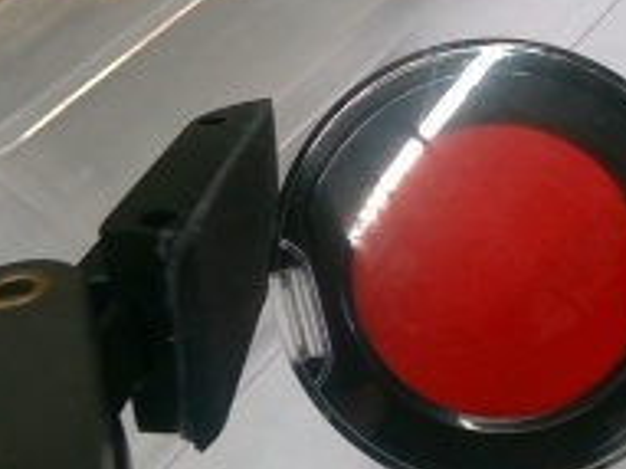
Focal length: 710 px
- I need to know if the round case located at (499, 264) is closer than 2 inches to the camera.
- no
- From this vantage point, how far off is the spot at (529, 4)? No need to be exact. Write numbers in words.
- nine inches
- How far away does the spot at (362, 247) sit from the point where this was shot? No need to be exact. Write numbers in words.
- three inches
- What distance is the spot at (499, 283) from the camera at? No need to be exact. Write numbers in words.
- three inches
- Can you tell me whether the spot at (254, 27) or the spot at (581, 405) is closer to the camera?
- the spot at (581, 405)
- What distance is the spot at (329, 332) from the camera at? No need to be exact. Write numbers in words.
- three inches
- Estimate the camera's range to the spot at (598, 168). No need to be exact. Write numbers in words.
- three inches
